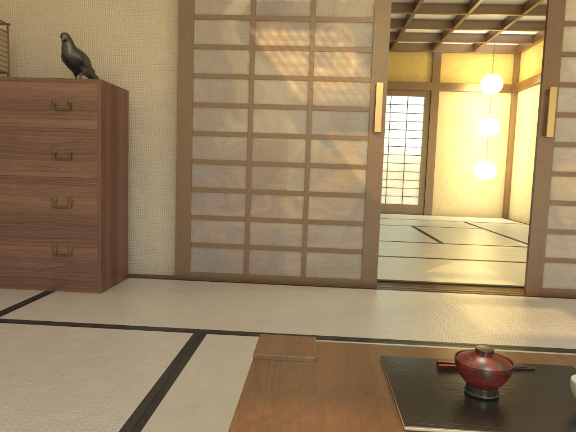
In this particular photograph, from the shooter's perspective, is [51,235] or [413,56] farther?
[413,56]

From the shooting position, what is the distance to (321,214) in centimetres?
320

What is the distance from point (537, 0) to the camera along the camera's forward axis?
6183mm

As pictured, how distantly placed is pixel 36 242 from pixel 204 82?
1.38m

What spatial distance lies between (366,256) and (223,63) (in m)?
1.52

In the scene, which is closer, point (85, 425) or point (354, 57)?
point (85, 425)

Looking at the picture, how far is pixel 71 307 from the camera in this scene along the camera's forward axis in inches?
99.5

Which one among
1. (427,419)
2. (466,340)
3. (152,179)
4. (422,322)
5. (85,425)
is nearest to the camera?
(427,419)

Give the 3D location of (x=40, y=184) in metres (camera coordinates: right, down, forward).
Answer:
(-1.38, -0.18, 2.79)

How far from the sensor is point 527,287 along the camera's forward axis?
10.3 ft

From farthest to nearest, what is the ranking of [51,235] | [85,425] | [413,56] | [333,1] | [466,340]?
[413,56] → [333,1] → [51,235] → [466,340] → [85,425]

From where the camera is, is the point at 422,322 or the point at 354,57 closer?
the point at 422,322

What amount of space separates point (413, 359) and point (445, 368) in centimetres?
7

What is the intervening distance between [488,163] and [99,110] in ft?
23.3

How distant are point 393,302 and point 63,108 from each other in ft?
6.97

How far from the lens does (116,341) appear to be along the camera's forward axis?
2.07 meters

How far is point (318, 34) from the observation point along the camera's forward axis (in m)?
3.10

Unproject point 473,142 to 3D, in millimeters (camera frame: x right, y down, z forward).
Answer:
(3324, -1316, 8945)

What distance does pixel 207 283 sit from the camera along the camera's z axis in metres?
3.17

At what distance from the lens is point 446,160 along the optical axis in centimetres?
900

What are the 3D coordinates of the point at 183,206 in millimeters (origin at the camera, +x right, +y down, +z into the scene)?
(-677, -60, 3238)

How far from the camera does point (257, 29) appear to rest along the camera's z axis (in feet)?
10.2

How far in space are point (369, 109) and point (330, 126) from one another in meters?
0.26
